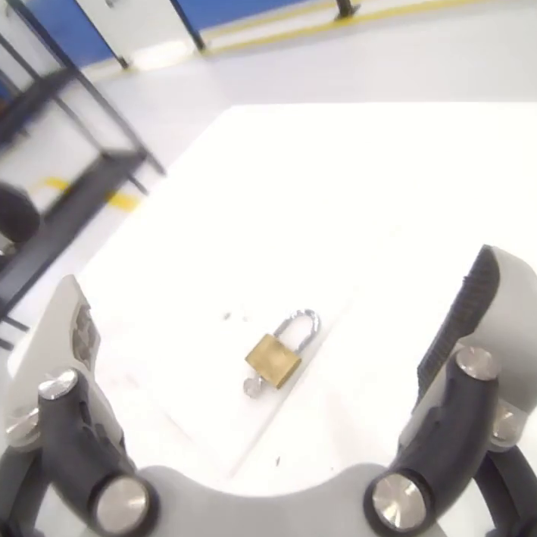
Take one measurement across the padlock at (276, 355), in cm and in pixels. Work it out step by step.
Real size: about 9.8 cm
Edges: (245, 392), (315, 312)
Size in the image = sqrt((315 - 245)^2 + (392 - 312)^2) = 106 px
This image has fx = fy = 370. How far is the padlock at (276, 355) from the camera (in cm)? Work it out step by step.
Distance from the camera = focal length * real size / size in the image = 370 * 9.8 / 106 = 34.2 cm
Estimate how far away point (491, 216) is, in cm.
32.5
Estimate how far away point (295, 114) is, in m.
0.590
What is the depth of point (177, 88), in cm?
266.7
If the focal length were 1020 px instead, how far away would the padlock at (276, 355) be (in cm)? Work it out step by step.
Distance from the camera = focal length * real size / size in the image = 1020 * 9.8 / 106 = 94.3 cm
